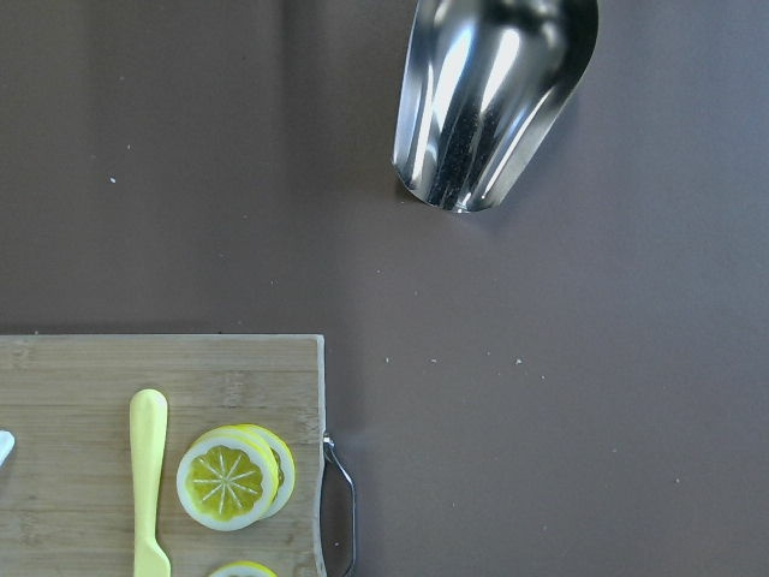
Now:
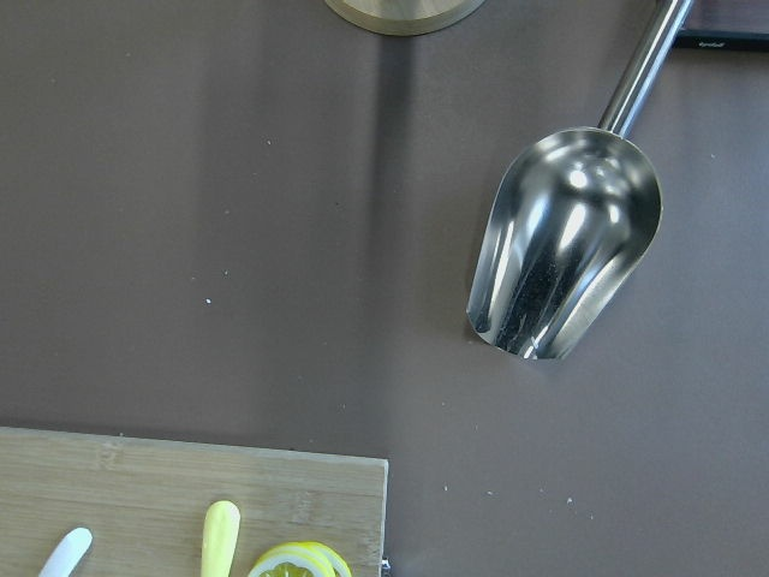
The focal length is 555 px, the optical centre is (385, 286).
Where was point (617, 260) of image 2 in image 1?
[552, 90]
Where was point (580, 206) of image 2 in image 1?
[511, 32]
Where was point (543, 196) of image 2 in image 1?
[468, 24]
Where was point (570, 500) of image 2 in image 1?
[519, 361]
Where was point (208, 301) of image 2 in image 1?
[112, 180]
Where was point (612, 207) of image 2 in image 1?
[546, 29]
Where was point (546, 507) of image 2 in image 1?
[493, 371]
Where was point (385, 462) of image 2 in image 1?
[319, 336]
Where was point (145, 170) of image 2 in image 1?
[27, 38]
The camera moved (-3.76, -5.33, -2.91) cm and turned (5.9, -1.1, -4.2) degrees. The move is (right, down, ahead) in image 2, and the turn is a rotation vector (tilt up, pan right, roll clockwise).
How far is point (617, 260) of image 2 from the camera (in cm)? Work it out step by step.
Same point in image 1: (552, 90)
Lens distortion: small
Without the rotation = (552, 90) rotated by (-5.9, 1.1, 4.2) degrees = (570, 164)
Shift in y = 164 − 260 = -96 px
Pixels from centre = 164 − 286 = -122 px
Depth = (focal length × move down − pixels from centre × move ahead) / shift = (555 × (-5.33) − (-122) × (-2.91)) / (-96) = (-2958.15 − 355.02) / (-96) = -3313.17 / (-96) = 34.5 cm
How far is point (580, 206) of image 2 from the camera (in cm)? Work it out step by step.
Same point in image 1: (511, 32)
Lens distortion: small
Without the rotation = (511, 32) rotated by (-5.9, 1.1, 4.2) degrees = (533, 107)
Shift in y = 107 − 206 = -99 px
Pixels from centre = 107 − 286 = -179 px
Depth = (focal length × move down − pixels from centre × move ahead) / shift = (555 × (-5.33) − (-179) × (-2.91)) / (-99) = (-2958.15 − 520.89) / (-99) = -3479.04 / (-99) = 35.1 cm
